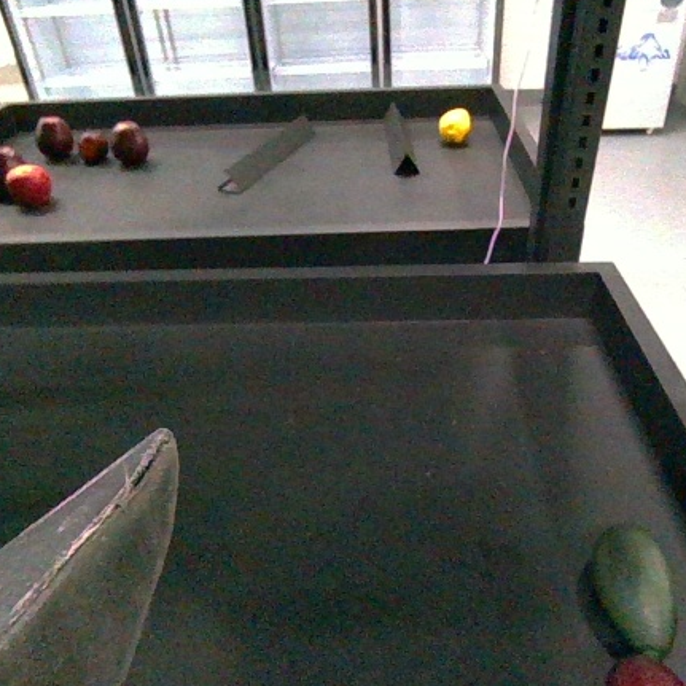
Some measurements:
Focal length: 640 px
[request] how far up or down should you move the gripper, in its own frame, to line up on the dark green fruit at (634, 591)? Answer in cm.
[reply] down by 33.3
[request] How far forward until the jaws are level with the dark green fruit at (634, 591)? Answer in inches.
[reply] 8.7
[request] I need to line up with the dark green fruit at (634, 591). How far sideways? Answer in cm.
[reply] right by 17.2
